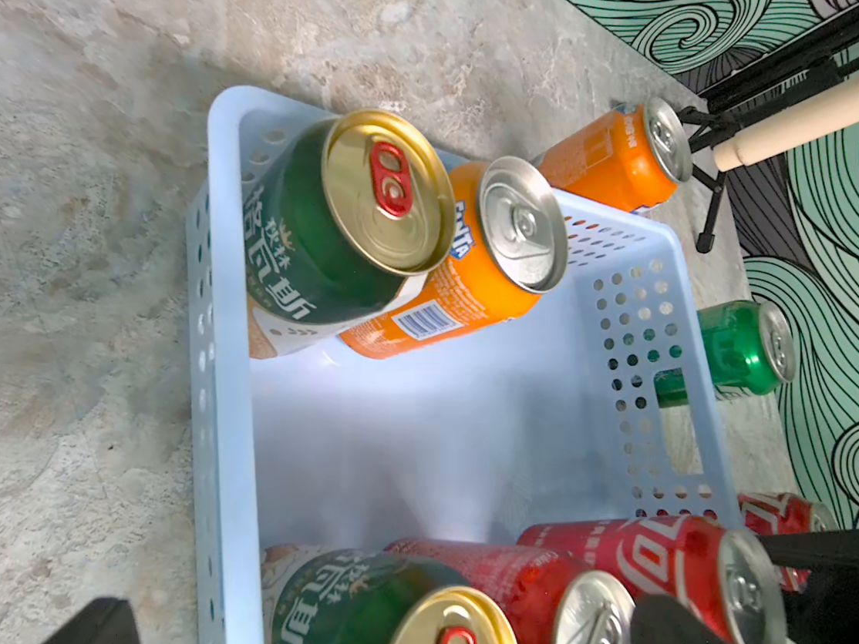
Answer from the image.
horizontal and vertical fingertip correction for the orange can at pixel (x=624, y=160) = right: 0.15 metres, then up: 0.03 metres
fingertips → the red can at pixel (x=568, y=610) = 0.11 metres
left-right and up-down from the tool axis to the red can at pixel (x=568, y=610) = right: 0.07 metres, then down: 0.08 metres
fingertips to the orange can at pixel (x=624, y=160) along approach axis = 0.27 metres
